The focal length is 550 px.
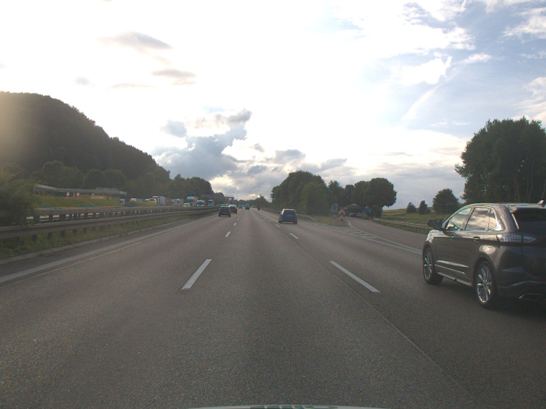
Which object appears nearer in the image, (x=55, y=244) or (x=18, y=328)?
(x=18, y=328)

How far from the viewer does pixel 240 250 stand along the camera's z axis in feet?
63.6

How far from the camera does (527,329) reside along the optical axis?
732 centimetres

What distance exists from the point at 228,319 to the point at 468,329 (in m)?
3.16

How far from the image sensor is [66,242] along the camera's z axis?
19.0 metres

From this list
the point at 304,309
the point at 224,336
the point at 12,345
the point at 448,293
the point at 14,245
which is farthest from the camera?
the point at 14,245

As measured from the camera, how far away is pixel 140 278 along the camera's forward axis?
11.6 meters

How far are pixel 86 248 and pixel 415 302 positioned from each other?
42.2ft

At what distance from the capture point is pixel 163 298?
916 centimetres

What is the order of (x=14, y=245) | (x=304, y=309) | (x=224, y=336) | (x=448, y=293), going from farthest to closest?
(x=14, y=245), (x=448, y=293), (x=304, y=309), (x=224, y=336)

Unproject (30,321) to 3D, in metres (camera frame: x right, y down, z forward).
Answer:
(-3.21, 1.47, 7.24)

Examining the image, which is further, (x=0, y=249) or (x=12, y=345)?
(x=0, y=249)

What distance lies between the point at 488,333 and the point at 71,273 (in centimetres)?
880

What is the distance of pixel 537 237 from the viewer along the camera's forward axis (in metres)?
7.60

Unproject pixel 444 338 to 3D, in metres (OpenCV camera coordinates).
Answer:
(2.04, 1.52, 6.62)

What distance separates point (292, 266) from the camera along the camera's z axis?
1436 centimetres

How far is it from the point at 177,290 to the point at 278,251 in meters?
9.30

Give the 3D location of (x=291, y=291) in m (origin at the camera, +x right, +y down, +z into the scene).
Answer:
(0.33, 1.51, 9.99)

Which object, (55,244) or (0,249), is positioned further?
(55,244)

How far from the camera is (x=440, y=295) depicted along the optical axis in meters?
10.1

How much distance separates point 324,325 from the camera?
722cm

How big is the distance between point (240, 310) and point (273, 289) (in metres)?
2.31

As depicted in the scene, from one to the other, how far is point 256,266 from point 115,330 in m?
7.55
